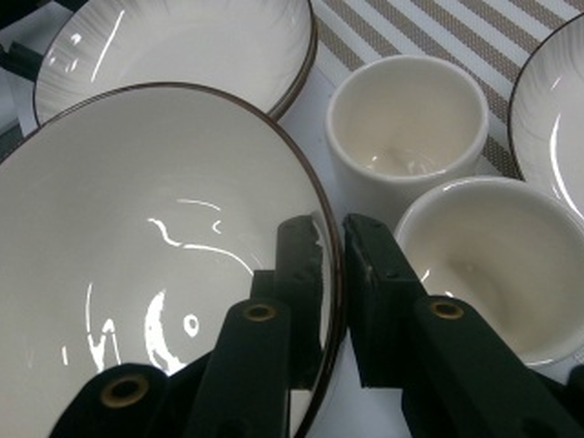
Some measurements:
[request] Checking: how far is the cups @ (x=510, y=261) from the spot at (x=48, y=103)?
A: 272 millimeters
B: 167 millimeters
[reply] A
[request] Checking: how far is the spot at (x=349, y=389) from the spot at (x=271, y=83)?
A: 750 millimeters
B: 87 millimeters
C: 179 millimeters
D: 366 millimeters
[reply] C
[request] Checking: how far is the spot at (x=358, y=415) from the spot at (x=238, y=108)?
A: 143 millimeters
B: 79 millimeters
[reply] A
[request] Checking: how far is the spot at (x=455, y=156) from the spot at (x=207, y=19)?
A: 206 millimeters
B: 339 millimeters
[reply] A
